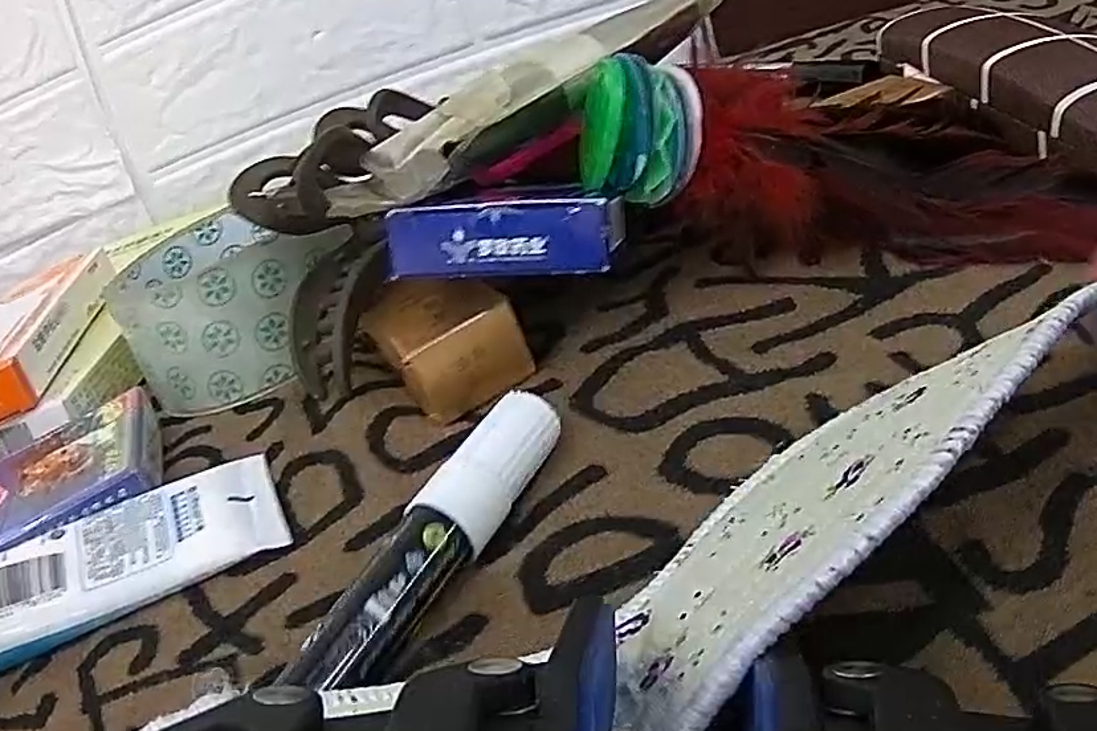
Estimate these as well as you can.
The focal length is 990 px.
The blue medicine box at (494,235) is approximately 0.7 in in width.
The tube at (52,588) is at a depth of 7.4 in.
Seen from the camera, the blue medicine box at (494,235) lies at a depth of 8.4 in.
